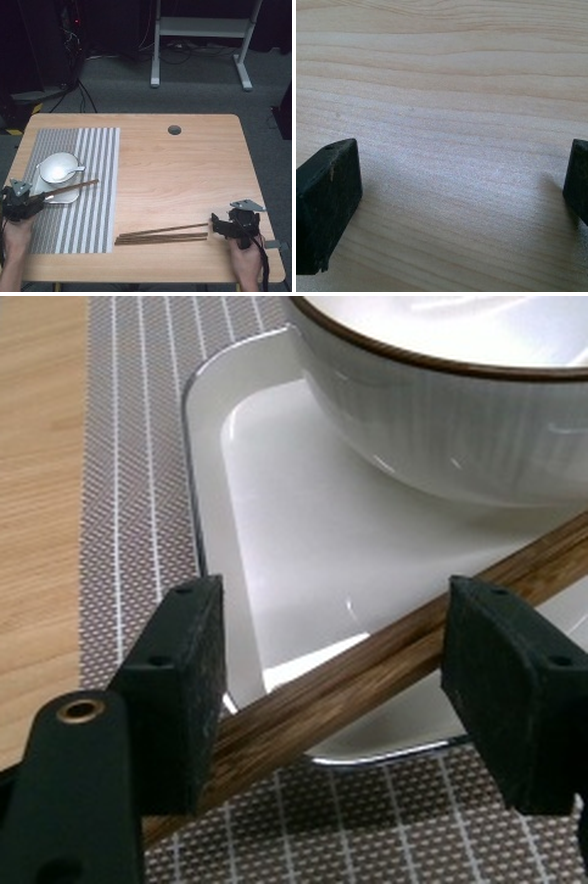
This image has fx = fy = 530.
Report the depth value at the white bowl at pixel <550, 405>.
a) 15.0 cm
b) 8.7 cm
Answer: b) 8.7 cm
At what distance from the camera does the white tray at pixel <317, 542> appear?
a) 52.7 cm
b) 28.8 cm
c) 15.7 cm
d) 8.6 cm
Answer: c) 15.7 cm
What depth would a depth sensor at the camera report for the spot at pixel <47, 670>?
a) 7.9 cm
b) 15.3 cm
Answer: b) 15.3 cm
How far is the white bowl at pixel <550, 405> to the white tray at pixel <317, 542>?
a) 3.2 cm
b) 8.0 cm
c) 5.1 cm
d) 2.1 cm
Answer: b) 8.0 cm
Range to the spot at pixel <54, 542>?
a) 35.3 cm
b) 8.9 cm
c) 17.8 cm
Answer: c) 17.8 cm
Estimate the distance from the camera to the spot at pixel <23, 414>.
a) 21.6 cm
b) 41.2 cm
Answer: a) 21.6 cm
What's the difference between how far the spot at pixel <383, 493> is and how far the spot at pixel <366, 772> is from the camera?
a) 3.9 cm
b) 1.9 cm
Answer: a) 3.9 cm
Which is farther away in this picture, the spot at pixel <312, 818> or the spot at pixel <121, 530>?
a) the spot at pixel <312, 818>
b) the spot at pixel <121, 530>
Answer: b) the spot at pixel <121, 530>
